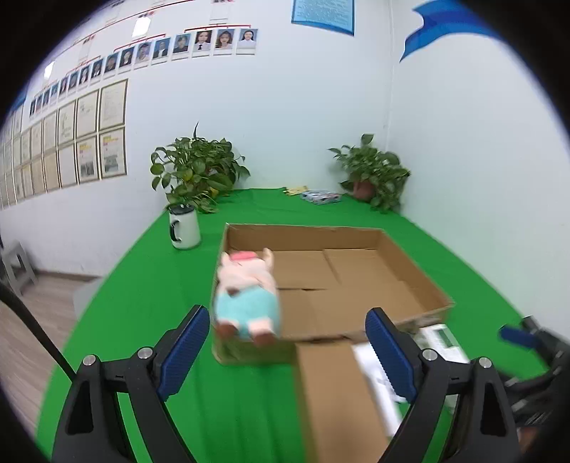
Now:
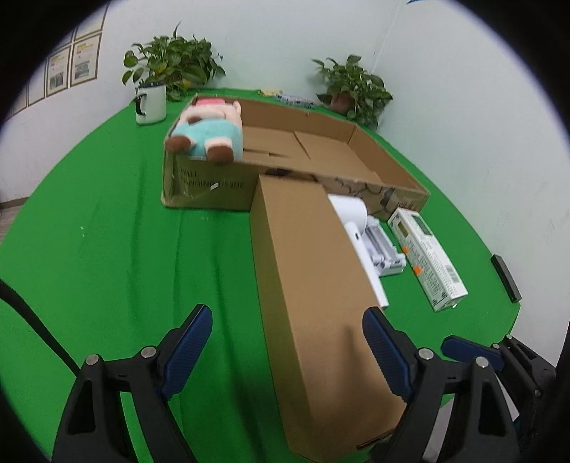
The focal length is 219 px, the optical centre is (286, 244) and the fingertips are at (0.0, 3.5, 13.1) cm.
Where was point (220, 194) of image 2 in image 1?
[265, 355]
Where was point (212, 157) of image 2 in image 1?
[257, 343]
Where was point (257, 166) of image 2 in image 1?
[294, 340]
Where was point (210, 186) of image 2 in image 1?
[256, 352]
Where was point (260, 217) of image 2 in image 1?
[302, 384]
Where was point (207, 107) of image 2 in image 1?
[242, 271]
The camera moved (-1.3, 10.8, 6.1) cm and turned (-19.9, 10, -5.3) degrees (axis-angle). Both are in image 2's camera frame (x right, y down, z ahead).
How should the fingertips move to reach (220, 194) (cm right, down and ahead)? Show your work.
In image 1: (265, 355)
Lens distortion: too large to triangulate
Estimated depth ≈ 24.2 cm
Right of the camera ≈ -7.7 cm
Down from the camera ≈ -5.9 cm
Offset = (right, down, depth) − fingertips = (-7.7, -5.9, 24.2) − (0.0, 3.5, 13.1) = (-7.7, -9.4, 11.1) cm
Between the fingers? no
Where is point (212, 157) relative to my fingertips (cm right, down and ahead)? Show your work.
In image 1: (257, 343)
Lens distortion: too large to triangulate
Estimated depth ≈ 19.3 cm
Right of the camera ≈ -7.3 cm
Down from the camera ≈ -8.5 cm
Offset = (right, down, depth) − fingertips = (-7.3, -8.5, 19.3) − (0.0, 3.5, 13.1) = (-7.3, -12.0, 6.2) cm
Between the fingers? no
